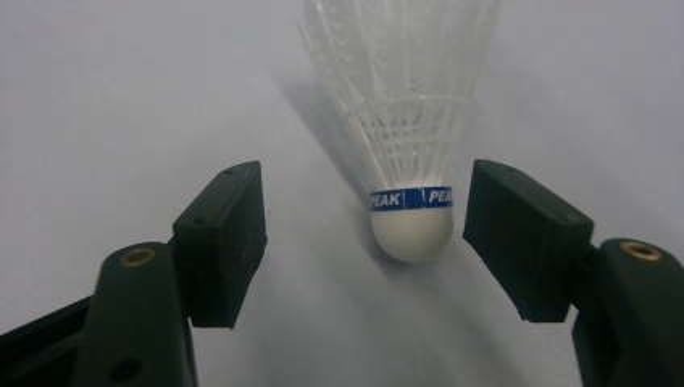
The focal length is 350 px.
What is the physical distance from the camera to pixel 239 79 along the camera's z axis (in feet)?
0.478

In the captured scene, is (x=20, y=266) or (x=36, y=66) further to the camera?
(x=36, y=66)

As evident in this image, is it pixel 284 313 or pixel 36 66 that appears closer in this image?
pixel 284 313

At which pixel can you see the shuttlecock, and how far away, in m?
(407, 145), 0.100 m

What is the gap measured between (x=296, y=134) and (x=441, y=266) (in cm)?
7.3

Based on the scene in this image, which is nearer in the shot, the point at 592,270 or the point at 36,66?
the point at 592,270

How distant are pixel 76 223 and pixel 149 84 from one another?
2.44 inches

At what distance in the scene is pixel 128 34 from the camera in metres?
0.154

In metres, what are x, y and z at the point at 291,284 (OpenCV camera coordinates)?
(-0.017, 0.031, 0.121)

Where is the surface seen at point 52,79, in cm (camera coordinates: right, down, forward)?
(-12.3, -4.8, 14.9)

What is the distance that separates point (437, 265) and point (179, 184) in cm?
9.9

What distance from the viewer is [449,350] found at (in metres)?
0.113

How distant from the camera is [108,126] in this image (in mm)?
141

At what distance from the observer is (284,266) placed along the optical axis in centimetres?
12.2

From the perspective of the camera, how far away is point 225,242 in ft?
0.233

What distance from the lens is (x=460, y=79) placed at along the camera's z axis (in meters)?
0.097

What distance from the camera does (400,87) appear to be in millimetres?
97

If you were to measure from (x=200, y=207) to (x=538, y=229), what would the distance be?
71 mm
